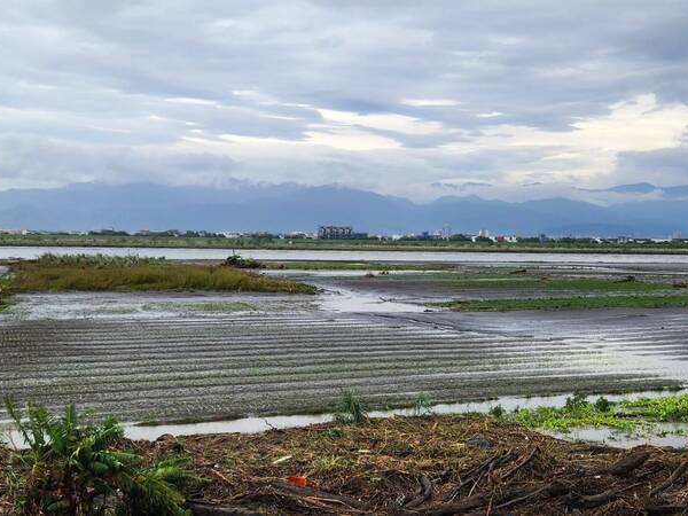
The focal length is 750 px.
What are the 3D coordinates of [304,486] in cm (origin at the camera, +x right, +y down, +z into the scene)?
(-33, 191, 626)

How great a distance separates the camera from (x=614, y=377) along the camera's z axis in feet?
51.2

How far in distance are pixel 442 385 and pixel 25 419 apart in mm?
7283

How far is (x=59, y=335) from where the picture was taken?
70.5 feet

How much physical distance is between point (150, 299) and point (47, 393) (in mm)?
21074

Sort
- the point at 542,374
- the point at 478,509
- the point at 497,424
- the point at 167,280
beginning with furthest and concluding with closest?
the point at 167,280 → the point at 542,374 → the point at 497,424 → the point at 478,509

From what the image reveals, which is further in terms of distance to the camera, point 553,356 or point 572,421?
point 553,356

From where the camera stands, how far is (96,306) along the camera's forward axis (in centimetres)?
3048

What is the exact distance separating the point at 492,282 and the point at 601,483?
40.9m

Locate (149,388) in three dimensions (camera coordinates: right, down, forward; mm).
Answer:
(-3537, 2377, 13841)

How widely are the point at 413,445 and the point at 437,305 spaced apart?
25.5m

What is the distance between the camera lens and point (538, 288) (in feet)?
141

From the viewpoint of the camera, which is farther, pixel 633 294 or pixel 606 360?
pixel 633 294

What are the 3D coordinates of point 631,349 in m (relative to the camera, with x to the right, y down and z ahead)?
(8.00, 2.54, 20.33)

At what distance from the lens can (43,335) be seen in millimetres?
21405

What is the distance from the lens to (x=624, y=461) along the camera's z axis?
271 inches

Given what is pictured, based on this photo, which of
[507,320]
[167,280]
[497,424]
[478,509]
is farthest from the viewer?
[167,280]

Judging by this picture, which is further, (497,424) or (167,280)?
(167,280)

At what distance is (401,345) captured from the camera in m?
20.2

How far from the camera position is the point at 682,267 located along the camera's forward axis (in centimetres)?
7514

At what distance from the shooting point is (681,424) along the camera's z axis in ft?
36.6

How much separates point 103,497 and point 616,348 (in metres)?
17.4

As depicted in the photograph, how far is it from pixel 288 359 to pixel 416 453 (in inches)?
408
